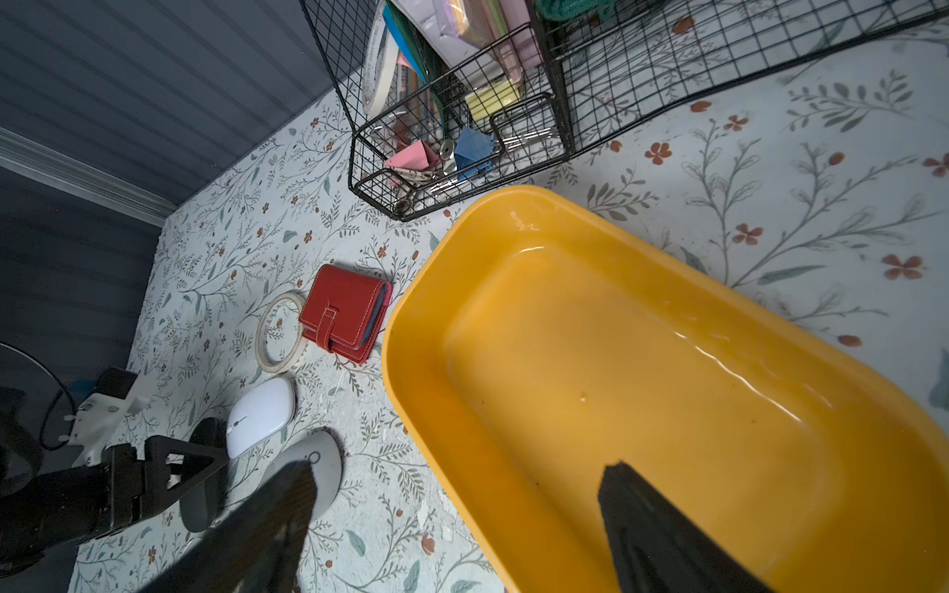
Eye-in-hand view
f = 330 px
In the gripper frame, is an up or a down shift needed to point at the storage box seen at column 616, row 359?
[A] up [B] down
[B]
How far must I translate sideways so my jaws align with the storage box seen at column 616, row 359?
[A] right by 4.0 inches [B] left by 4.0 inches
[A]
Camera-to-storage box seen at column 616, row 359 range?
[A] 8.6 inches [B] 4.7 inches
[A]
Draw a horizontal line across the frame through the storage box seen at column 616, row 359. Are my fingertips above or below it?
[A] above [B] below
[B]
